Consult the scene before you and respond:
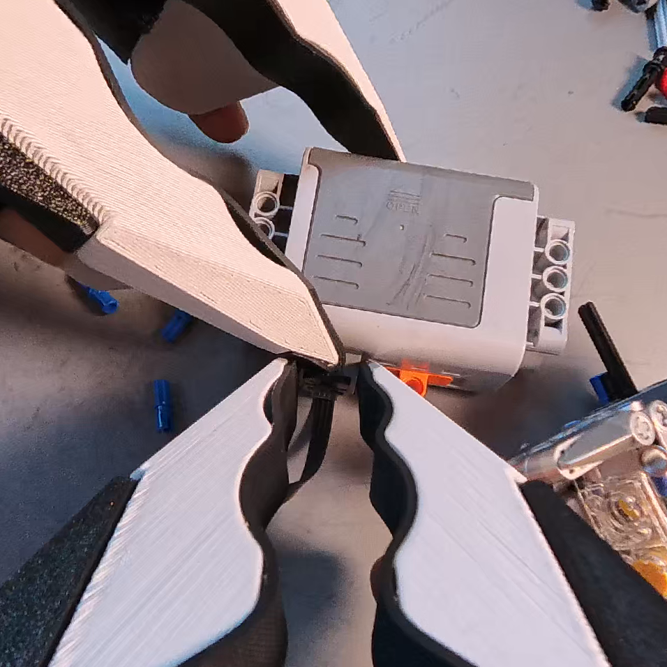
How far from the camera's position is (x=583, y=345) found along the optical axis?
0.178 meters

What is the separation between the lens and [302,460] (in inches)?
6.33

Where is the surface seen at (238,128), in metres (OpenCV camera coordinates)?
(-0.030, -0.060, 0.189)

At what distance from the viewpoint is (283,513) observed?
0.508 feet

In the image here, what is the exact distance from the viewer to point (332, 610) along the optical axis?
145mm

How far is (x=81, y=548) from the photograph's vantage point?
0.255ft

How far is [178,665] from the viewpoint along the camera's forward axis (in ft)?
0.197

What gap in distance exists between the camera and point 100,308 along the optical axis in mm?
176

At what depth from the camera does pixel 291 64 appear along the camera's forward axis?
14.9cm

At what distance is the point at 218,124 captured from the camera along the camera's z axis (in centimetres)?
18.8

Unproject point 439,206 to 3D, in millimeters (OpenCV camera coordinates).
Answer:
(28, -31, 156)
